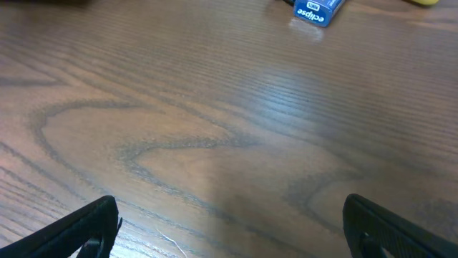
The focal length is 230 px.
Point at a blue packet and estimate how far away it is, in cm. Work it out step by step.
Position in the image: (315, 11)
Endpoints: (294, 13), (335, 13)
Span in pixels = 335 - 294 = 41 px
True span ≈ 4.1 cm
Depth = focal length · true span / span in pixels = 230 · 4.1 / 41 = 23.0 cm
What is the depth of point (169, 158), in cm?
18.9
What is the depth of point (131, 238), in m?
0.165
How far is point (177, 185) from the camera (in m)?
0.179
